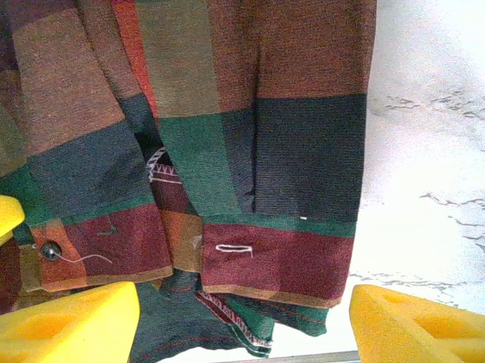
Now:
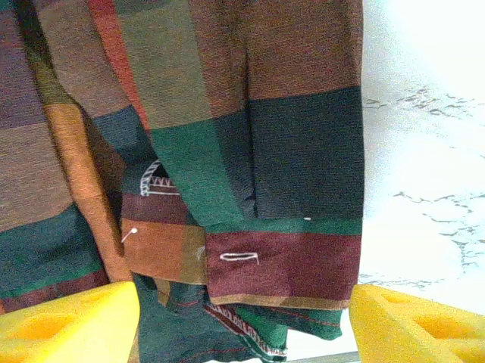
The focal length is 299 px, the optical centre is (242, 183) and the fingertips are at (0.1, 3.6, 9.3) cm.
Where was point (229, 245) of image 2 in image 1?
[225, 236]
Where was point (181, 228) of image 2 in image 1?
[180, 216]
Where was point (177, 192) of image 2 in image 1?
[180, 181]
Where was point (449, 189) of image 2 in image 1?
[477, 193]
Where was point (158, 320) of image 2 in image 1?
[150, 303]
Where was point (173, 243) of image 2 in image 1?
[171, 230]
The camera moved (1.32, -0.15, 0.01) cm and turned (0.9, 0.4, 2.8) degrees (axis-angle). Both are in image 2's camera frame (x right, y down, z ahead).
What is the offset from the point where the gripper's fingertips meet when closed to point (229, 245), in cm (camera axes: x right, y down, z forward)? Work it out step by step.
In image 1: (225, 236)
Lens distortion: small
With the camera's turn undone = (225, 236) rotated by (-0.9, -0.4, -2.8) degrees = (226, 242)
Parallax in x = 226 - 229 = -3 px, too small to triangulate
Estimated depth ≈ 15.4 cm
Right of the camera = (x - centre x) × depth / focal length = (229 - 242) × 15.4 / 299 = -0.7 cm
Down from the camera = (y - centre y) × depth / focal length = (245 - 183) × 15.4 / 299 = 3.2 cm
Offset = (right, down, depth) - fingertips = (-0.7, 3.2, 15.4) - (0.1, 3.6, 9.3) = (-0.8, -0.4, 6.1) cm
Is that point where the fingertips would close? no
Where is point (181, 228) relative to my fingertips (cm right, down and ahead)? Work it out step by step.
In image 1: (180, 216)
Lens distortion: small
With the camera's turn undone = (180, 216) rotated by (-0.9, -0.4, -2.8) degrees = (180, 224)
Parallax in y = 224 - 228 = -4 px, too small to triangulate
Estimated depth ≈ 15.6 cm
Right of the camera = (x - centre x) × depth / focal length = (181 - 242) × 15.6 / 299 = -3.2 cm
Down from the camera = (y - centre y) × depth / focal length = (228 - 183) × 15.6 / 299 = 2.3 cm
Offset = (right, down, depth) - fingertips = (-3.2, 2.3, 15.6) - (0.1, 3.6, 9.3) = (-3.3, -1.3, 6.3) cm
Is that point where the fingertips would close? no
